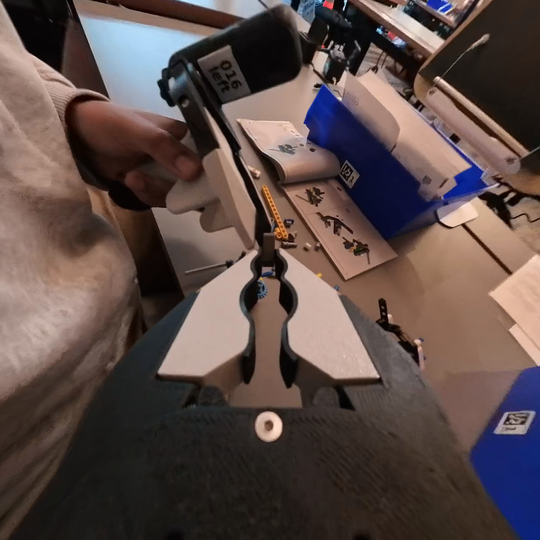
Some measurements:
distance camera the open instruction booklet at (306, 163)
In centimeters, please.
38.3
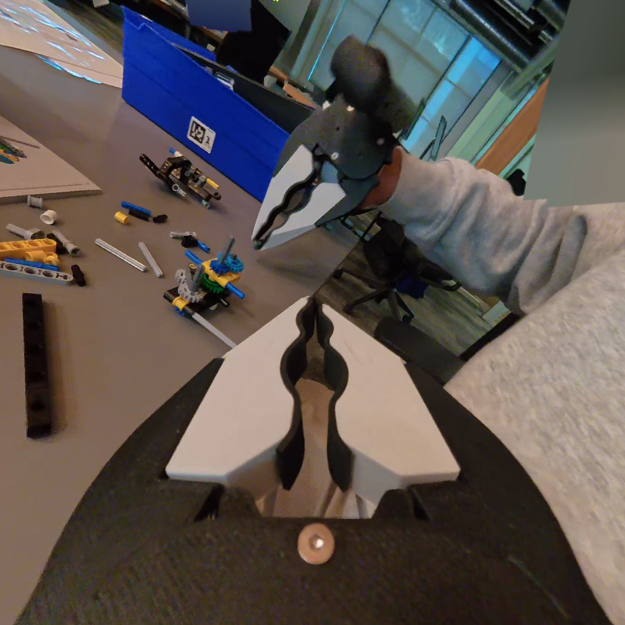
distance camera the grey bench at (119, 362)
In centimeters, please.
18.2
